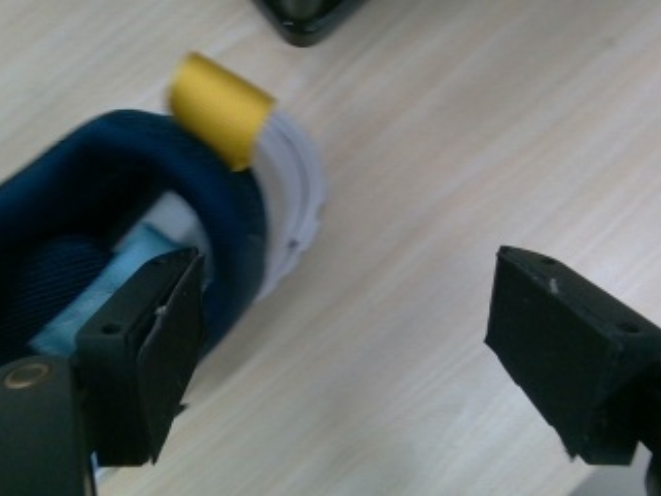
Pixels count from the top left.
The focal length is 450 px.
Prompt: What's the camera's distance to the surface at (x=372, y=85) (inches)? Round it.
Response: 8 inches

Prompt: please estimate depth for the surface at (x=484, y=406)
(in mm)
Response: 215 millimetres

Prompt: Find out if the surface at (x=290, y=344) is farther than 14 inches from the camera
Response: No

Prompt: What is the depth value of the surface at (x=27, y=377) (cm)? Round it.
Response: 6 centimetres

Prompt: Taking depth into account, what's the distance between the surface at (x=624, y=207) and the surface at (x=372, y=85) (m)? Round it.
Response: 0.13 metres

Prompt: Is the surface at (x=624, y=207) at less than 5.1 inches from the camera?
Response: No

